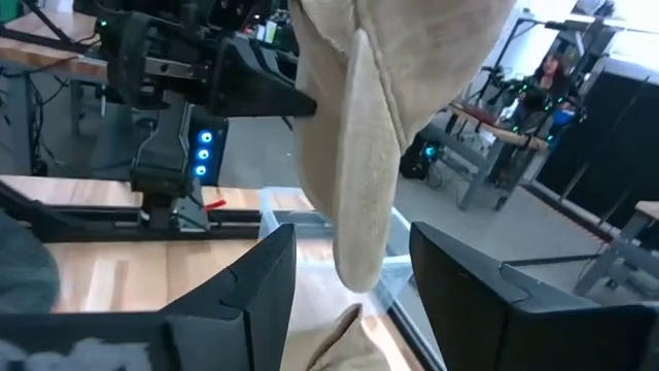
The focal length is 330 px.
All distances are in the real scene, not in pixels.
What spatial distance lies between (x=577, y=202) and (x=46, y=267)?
537.8 centimetres

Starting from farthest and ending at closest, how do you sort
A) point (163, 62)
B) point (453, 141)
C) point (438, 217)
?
point (453, 141)
point (438, 217)
point (163, 62)

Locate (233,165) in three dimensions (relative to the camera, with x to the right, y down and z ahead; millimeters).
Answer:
(-789, -153, 2786)

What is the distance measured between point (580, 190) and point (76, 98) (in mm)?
5550

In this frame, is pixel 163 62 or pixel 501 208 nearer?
pixel 163 62

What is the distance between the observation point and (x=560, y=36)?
354.3cm

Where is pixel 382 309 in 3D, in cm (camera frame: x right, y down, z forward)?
(9.4, 21.8, 58.0)

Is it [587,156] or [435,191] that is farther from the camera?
[587,156]

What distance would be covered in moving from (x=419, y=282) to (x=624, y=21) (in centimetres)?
553.1

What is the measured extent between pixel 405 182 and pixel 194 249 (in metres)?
3.15

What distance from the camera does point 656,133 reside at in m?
3.77

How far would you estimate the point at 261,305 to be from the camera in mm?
67

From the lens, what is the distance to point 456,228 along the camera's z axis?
3010mm

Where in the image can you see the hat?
(359,155)

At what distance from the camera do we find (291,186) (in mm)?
2780

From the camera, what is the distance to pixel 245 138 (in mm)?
3334

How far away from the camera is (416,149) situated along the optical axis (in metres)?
3.60

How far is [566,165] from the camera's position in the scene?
4.51 meters
